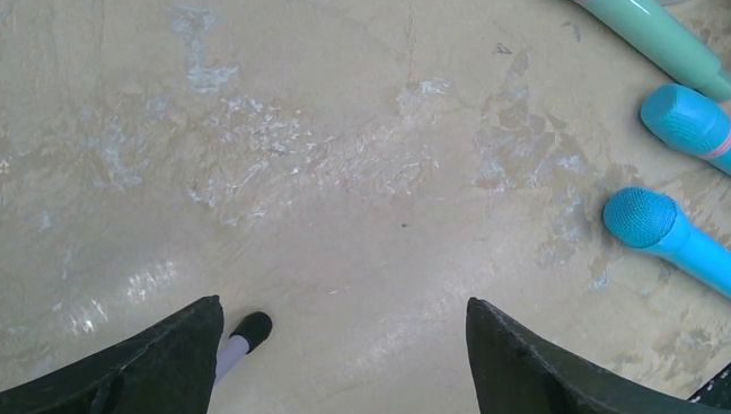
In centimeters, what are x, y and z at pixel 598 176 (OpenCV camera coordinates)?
(19.4, -2.5, 40.1)

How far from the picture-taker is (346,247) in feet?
1.119

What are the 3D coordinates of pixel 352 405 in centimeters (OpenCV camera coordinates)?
(-0.9, 14.1, 33.7)

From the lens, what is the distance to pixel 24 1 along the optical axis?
0.295 meters

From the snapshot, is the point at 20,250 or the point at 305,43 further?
the point at 305,43

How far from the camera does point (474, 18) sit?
14.80 inches

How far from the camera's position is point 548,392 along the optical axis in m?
0.081

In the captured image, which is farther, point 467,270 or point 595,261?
point 595,261

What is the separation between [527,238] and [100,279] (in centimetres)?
30.4

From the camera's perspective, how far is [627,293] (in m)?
0.405

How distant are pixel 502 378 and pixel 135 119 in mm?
283

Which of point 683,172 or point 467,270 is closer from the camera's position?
point 467,270

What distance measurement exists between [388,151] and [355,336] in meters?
0.134

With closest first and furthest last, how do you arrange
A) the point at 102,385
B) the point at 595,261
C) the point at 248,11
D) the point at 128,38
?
the point at 102,385, the point at 128,38, the point at 248,11, the point at 595,261

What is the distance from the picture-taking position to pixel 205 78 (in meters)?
0.321

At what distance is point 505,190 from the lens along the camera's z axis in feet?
1.237

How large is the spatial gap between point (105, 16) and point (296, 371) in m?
0.259

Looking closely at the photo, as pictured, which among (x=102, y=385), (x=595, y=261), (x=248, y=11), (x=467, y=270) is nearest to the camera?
(x=102, y=385)

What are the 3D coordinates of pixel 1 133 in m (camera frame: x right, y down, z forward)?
(-0.216, -0.043, 0.288)

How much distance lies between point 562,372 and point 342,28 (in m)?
0.309

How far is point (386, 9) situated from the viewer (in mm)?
357

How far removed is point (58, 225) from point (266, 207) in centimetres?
12.6

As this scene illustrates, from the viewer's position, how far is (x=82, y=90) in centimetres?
30.1
